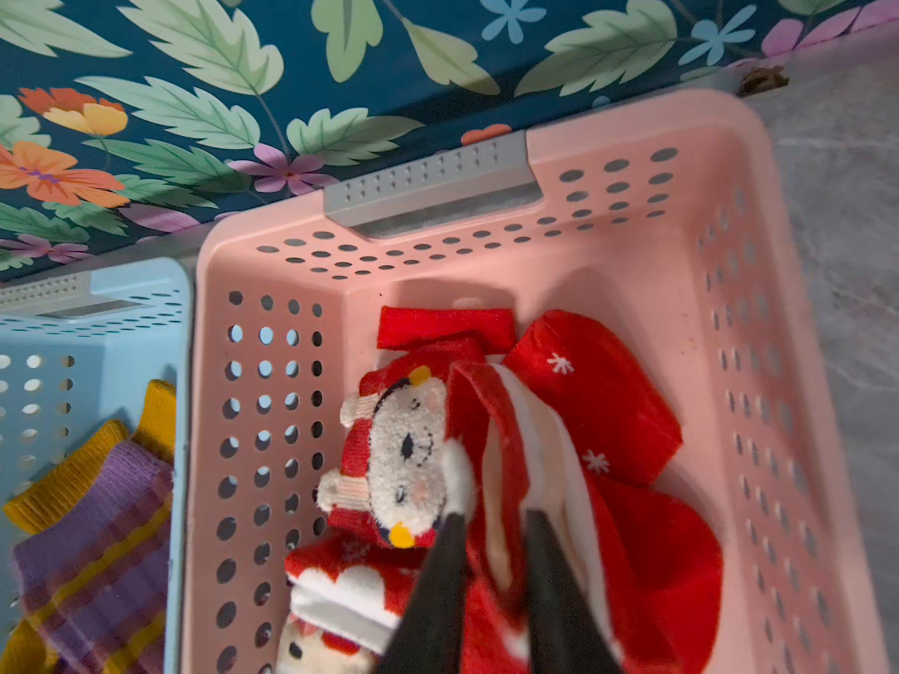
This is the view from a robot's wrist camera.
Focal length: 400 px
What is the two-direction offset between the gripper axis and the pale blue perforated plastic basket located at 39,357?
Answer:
left: 29.8 cm, then down: 6.2 cm
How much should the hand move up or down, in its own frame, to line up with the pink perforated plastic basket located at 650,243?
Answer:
up: 2.6 cm
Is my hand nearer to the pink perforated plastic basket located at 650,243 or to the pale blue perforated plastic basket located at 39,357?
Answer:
pink perforated plastic basket
